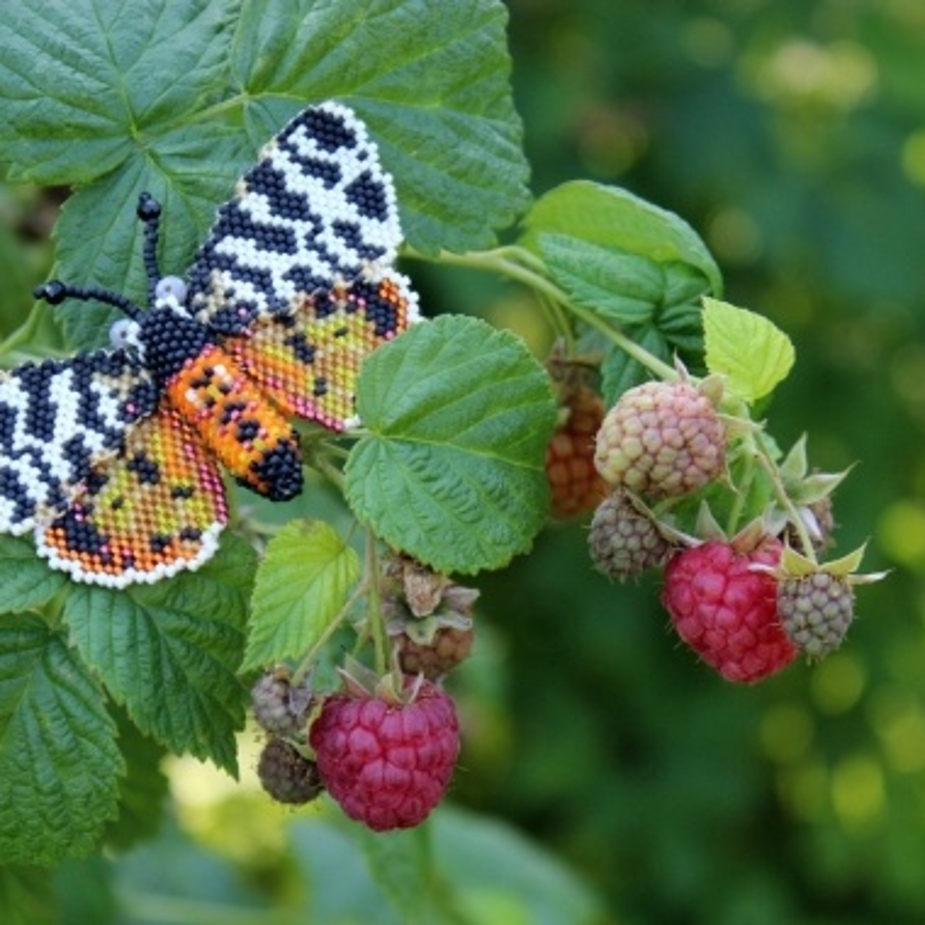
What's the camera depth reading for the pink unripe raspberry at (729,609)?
0.441 m.
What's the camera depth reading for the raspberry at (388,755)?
0.437 m.
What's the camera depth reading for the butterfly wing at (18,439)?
0.441 m.
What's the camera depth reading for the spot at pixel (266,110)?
0.467 m.
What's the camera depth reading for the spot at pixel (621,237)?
0.490 m.
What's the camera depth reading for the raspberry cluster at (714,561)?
0.445 m.
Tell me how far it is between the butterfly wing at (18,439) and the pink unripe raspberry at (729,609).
0.102 m.
